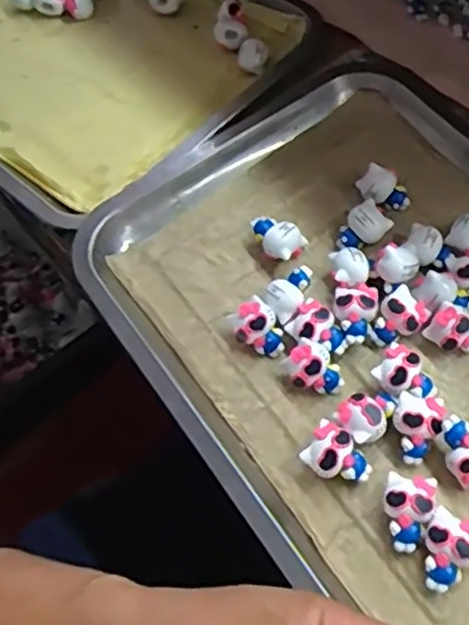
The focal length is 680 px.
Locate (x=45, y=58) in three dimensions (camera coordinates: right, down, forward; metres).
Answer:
(-0.153, -0.211, 0.568)

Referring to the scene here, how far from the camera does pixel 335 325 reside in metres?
0.384

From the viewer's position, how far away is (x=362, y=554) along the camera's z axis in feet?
1.124

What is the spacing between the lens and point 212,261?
433mm

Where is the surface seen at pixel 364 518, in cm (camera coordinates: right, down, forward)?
(6.8, 10.3, 35.0)

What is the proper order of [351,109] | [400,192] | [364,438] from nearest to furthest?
[364,438]
[400,192]
[351,109]

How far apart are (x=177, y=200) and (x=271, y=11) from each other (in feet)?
0.656

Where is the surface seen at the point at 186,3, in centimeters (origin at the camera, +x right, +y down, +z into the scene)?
(-3.9, -25.9, 55.5)

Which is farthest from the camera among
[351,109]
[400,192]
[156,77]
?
[156,77]

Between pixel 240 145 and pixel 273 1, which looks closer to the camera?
pixel 240 145

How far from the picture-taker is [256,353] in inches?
15.66

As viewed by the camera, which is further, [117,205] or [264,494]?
[117,205]

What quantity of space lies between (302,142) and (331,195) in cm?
4.8

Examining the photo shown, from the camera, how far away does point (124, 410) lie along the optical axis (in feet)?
1.885

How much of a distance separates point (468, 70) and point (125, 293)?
28.7 cm

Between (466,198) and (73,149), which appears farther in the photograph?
(73,149)

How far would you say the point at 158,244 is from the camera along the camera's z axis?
0.445 metres

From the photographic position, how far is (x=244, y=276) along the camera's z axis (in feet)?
1.395

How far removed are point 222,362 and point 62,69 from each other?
0.305 metres

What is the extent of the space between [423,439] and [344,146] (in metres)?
0.208

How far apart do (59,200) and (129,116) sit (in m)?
0.093

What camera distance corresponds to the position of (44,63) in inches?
22.21

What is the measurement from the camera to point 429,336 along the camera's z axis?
0.376m
